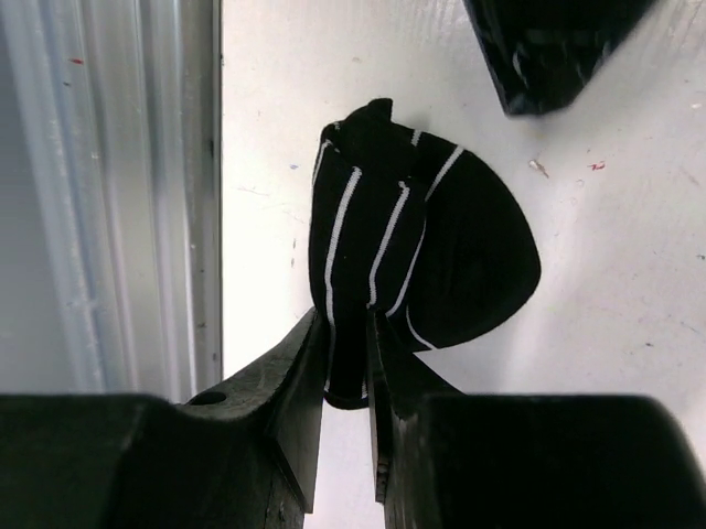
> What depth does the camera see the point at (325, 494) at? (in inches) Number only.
8.3
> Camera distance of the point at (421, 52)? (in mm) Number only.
122
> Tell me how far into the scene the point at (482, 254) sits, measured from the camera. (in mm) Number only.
128
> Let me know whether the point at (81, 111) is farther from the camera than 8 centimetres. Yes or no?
yes
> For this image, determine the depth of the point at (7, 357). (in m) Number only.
0.284
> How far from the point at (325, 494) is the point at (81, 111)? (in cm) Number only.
20.5
